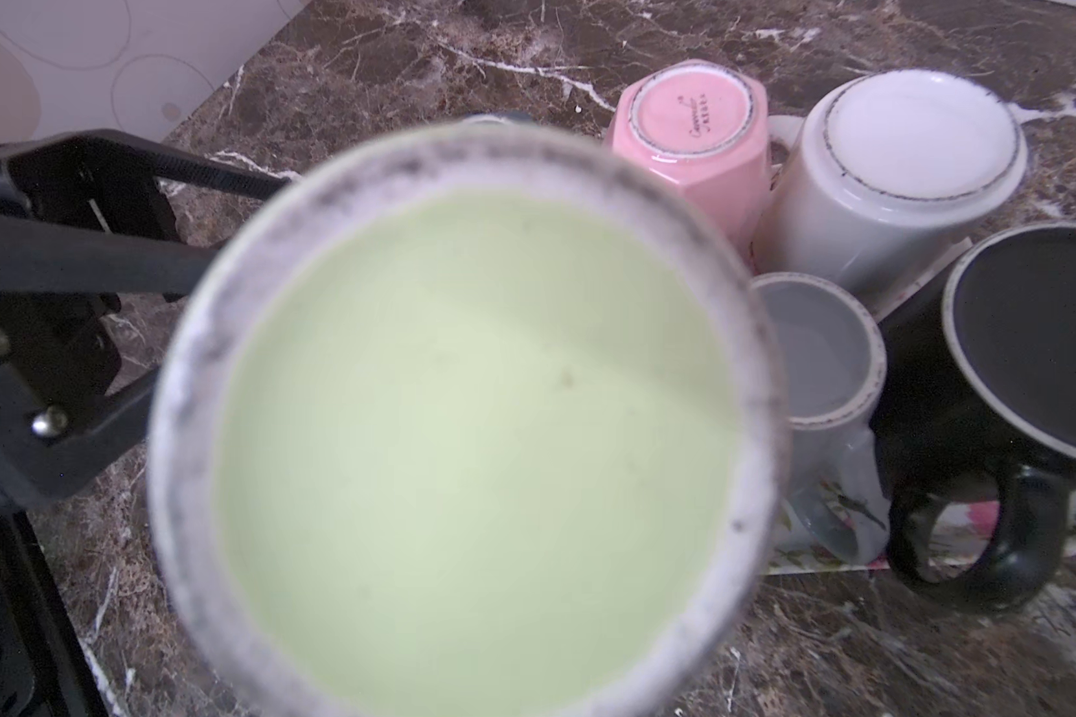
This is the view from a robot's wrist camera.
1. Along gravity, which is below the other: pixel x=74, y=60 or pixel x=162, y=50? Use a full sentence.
The one that's lower is pixel x=162, y=50.
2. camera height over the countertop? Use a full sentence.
The lens's height over the countertop is 10.0 in.
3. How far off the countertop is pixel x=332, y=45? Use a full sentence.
Pixel x=332, y=45 is 0.0 in above the countertop.
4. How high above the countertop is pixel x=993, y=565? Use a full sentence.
Pixel x=993, y=565 is 3.2 in above the countertop.
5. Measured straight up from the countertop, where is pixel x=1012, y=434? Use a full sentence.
Measured up from the countertop, pixel x=1012, y=434 is at 3.8 in.
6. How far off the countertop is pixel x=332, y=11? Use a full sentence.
Relative to the countertop, the height of pixel x=332, y=11 is 0.0 in.
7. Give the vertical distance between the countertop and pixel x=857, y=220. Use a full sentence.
Relative to the countertop, the height of pixel x=857, y=220 is 3.0 in.
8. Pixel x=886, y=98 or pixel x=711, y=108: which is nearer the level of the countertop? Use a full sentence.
The one that's lower is pixel x=886, y=98.
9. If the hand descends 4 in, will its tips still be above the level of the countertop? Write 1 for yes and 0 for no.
1.
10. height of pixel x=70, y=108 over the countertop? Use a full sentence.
Relative to the countertop, the height of pixel x=70, y=108 is 1.5 in.
